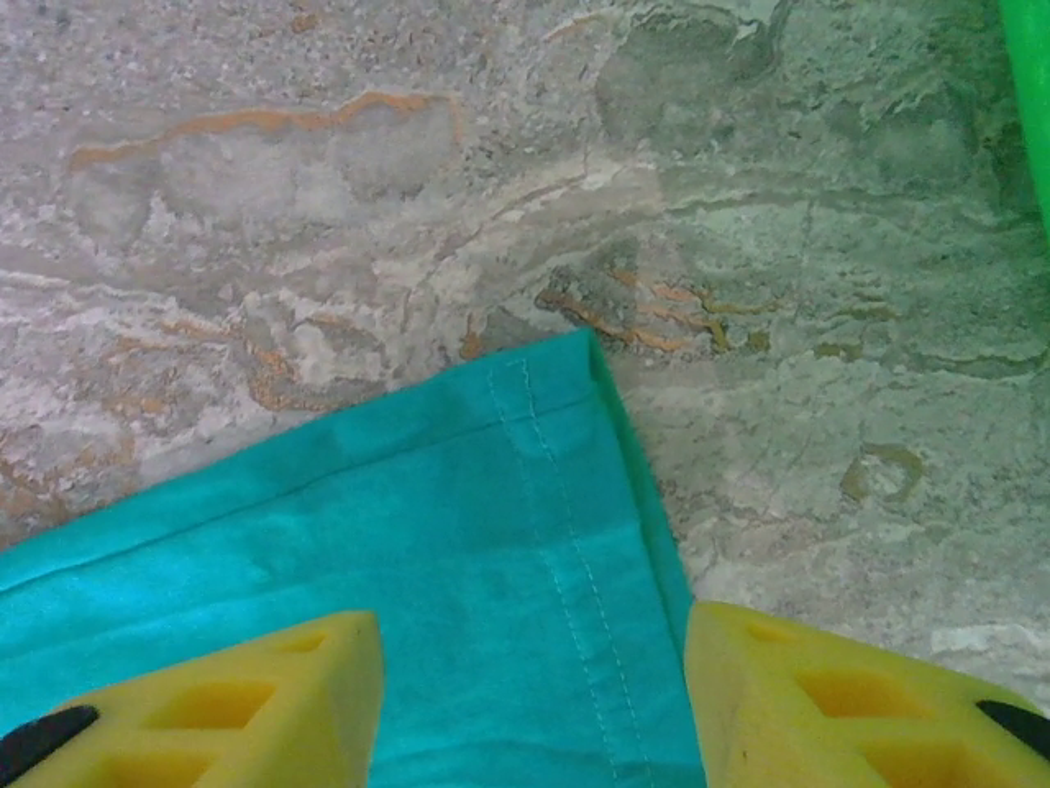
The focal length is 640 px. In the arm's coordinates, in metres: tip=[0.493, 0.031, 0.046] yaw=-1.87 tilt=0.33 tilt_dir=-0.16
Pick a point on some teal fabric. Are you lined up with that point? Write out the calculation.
Teal fabric: pixel (476, 504)
Spot straight below the gripper: (539, 571)
Offset right in the picture ≈ -0.011 m
Offset up in the picture ≈ 0.013 m
Picture right, in the arm's axes = (cos(yaw), sin(yaw)) = (cos(-1.87), sin(-1.87)) = (-0.295, -0.956)
Picture up, in the arm's axes = (-sin(yaw), cos(yaw)) = (0.956, -0.295)
Move = offset right × picture right + offset up × picture up = -0.011 × (-0.295, -0.956) + 0.013 × (0.956, -0.295) = (0.016, 0.007) m
Goal = tip + move = (0.493, 0.031) + (0.016, 0.007) = (0.509, 0.038) m
Length of the move = √(0.016² + 0.007²) = 0.017 m
Lined up (within 0.02 m)? 0.017 < 0.02, so yes
